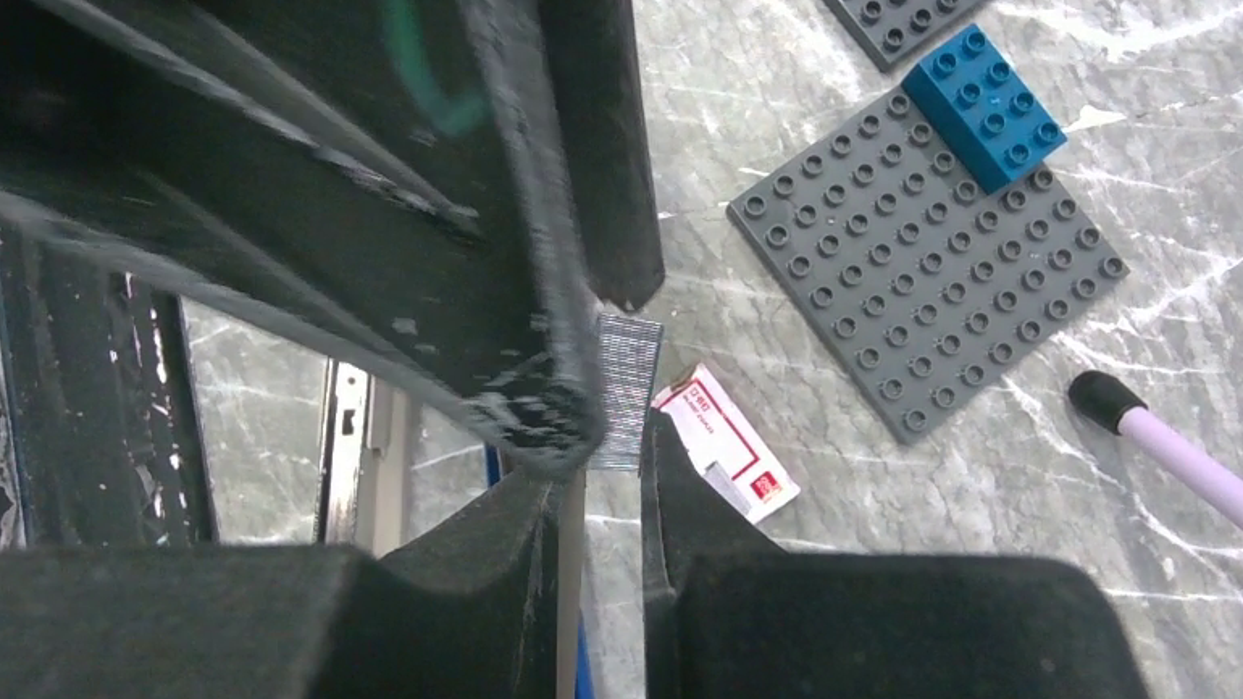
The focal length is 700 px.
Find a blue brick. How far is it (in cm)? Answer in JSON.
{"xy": [974, 99], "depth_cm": 28.8}
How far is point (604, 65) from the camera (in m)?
0.134
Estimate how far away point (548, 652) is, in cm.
8.4
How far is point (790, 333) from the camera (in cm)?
30.5
